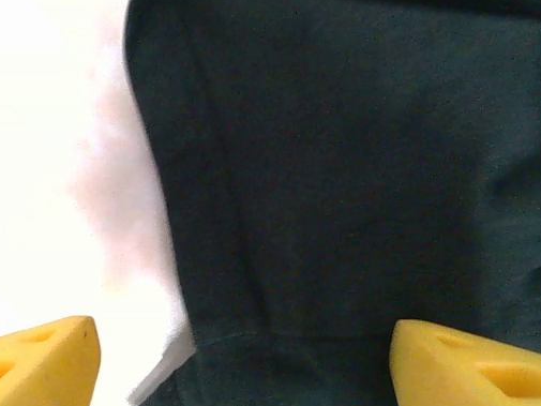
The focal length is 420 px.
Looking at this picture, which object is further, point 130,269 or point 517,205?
point 130,269

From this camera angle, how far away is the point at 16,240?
0.126 metres

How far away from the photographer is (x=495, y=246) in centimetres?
11.1

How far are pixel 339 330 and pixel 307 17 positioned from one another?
0.086 m

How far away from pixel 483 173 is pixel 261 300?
0.223 ft

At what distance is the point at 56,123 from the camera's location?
127 millimetres

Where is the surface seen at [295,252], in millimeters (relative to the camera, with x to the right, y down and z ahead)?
(7, 13, 117)

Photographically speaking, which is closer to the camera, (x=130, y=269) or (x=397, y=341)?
(x=397, y=341)

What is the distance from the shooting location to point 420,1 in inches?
4.52

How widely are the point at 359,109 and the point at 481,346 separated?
0.210 feet

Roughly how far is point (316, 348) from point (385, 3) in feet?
0.313

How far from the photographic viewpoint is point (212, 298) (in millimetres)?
122

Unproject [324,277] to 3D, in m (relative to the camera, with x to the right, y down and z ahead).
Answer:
(0.014, 0.020, 0.117)

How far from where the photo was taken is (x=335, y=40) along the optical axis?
0.379ft

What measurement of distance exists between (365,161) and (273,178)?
0.083 ft

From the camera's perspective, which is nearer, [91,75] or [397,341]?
[397,341]

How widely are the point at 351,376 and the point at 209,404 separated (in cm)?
3.8

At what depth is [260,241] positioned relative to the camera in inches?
4.72

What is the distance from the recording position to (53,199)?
128 millimetres

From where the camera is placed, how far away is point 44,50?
12.5 centimetres

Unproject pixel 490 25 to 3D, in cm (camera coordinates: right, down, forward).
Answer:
(5.8, -4.7, 11.3)
